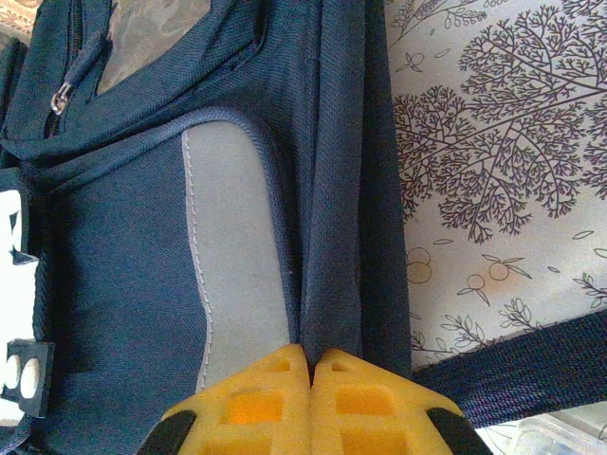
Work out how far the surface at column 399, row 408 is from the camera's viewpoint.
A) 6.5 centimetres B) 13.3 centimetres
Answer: A
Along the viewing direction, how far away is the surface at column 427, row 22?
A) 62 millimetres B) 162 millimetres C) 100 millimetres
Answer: B
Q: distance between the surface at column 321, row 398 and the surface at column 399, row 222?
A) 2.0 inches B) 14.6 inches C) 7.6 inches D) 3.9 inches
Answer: D
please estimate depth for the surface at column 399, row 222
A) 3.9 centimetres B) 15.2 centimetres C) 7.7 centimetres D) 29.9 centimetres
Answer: B
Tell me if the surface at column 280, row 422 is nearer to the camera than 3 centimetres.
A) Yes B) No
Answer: B
